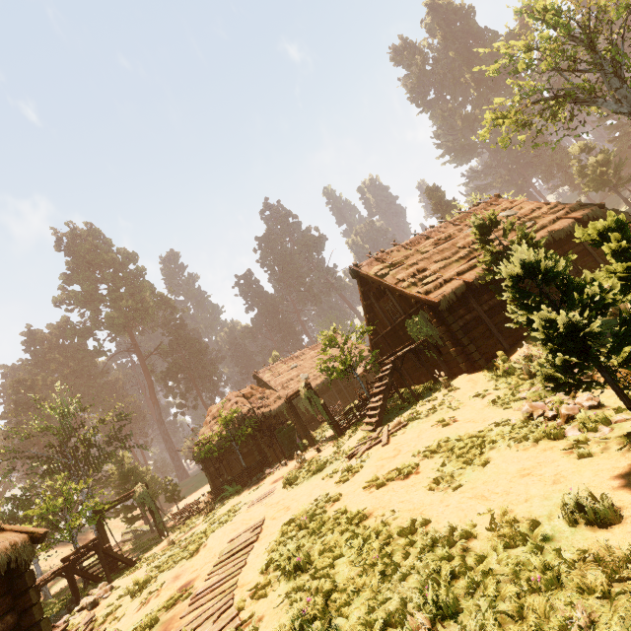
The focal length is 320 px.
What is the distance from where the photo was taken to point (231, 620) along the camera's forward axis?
19.4 feet

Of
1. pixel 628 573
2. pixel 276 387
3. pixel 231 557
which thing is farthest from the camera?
pixel 276 387

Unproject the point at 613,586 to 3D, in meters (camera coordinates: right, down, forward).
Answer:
(3.16, 2.86, 3.34)

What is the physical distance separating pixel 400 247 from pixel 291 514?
598 inches

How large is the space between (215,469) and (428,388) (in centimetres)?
1659

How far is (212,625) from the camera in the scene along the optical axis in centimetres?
611

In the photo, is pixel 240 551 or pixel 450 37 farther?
pixel 450 37

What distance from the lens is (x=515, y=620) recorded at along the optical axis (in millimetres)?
3443

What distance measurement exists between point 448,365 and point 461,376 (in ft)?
4.24

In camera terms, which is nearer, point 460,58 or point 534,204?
point 534,204

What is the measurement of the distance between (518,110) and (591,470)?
74.0ft

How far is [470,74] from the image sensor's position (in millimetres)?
66125

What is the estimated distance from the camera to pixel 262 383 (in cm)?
3425

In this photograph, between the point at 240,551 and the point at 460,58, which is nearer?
the point at 240,551

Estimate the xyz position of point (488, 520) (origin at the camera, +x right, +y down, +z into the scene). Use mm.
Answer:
(2830, 3346, 5160)

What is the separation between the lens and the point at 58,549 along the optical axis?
120ft

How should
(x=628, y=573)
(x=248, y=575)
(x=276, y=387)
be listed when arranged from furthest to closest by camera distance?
(x=276, y=387)
(x=248, y=575)
(x=628, y=573)

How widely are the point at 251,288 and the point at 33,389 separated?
44.6 metres

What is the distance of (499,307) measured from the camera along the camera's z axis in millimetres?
14859

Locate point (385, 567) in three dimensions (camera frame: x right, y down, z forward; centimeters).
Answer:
(113, 404, 506)

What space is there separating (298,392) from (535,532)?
16156 millimetres

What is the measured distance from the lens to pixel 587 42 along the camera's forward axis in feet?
62.4

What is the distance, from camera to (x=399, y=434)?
11.5 meters
